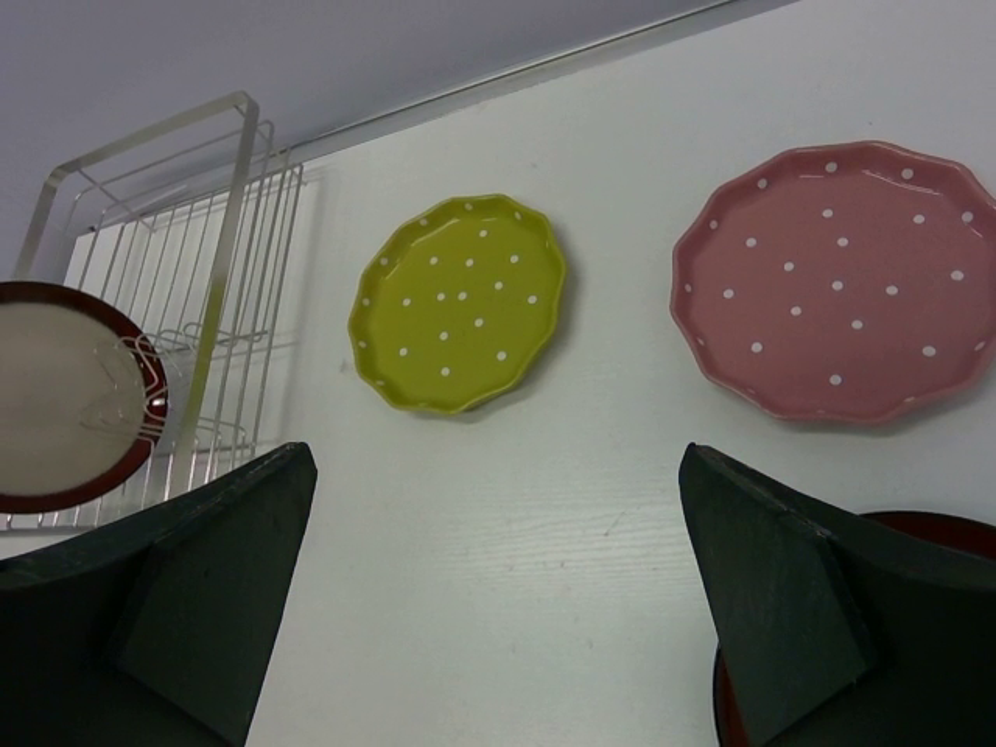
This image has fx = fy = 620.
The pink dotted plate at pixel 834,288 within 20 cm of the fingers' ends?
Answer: Nope.
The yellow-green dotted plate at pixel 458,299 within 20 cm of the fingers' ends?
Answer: Nope.
